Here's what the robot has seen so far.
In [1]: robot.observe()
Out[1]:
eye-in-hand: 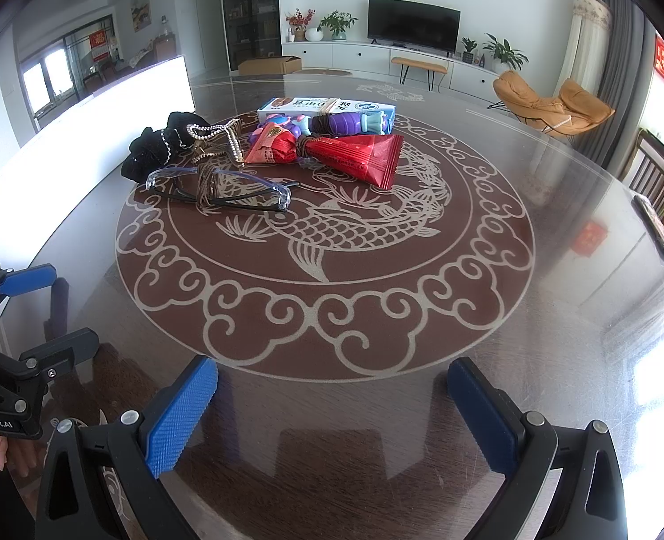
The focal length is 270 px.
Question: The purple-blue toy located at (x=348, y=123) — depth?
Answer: 0.217m

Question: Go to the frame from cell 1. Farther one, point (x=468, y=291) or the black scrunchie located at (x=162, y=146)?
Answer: the black scrunchie located at (x=162, y=146)

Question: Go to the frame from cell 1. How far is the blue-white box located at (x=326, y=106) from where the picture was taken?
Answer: 0.244m

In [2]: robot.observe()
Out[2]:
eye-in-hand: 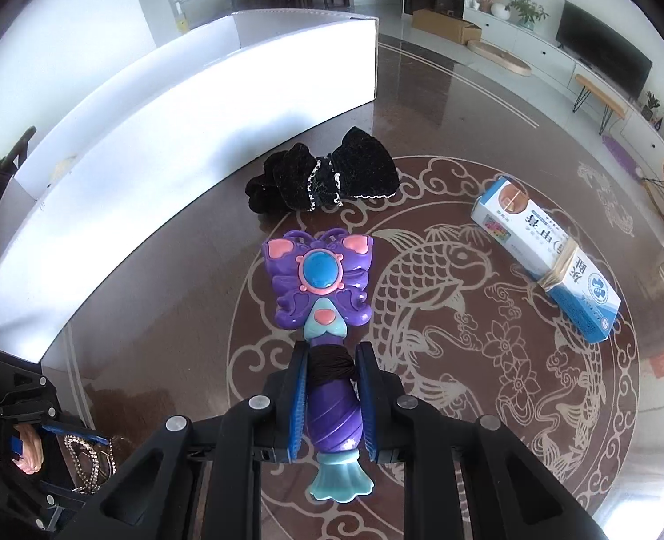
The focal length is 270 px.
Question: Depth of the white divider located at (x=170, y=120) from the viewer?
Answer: 0.145m

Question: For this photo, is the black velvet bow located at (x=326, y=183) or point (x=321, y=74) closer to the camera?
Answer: the black velvet bow located at (x=326, y=183)

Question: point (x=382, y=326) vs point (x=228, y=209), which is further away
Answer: point (x=228, y=209)

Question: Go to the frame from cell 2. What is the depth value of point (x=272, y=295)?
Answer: 0.169m

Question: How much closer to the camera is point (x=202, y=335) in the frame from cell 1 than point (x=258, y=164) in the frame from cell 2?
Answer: 0.102m

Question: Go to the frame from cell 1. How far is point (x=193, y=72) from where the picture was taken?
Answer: 3.043m

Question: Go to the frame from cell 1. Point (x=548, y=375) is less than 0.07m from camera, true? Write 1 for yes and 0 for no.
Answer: 0

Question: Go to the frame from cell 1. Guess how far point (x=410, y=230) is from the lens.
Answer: 0.167m

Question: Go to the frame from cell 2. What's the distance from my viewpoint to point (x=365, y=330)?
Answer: 0.156m

